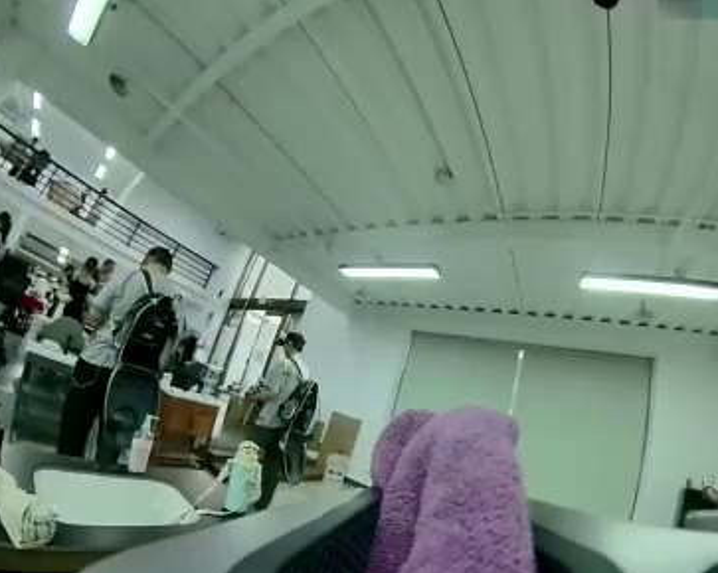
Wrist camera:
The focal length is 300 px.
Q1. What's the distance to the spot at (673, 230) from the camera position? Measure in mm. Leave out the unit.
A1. 1467

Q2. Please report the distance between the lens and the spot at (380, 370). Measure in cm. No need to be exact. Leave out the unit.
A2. 447

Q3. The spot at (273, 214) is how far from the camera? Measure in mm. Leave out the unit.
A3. 3387

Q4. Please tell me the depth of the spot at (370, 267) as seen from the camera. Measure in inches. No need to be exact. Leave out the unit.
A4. 122

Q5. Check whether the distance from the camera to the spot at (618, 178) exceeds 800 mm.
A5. yes

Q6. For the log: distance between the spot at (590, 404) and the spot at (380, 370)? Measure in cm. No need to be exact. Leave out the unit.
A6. 302

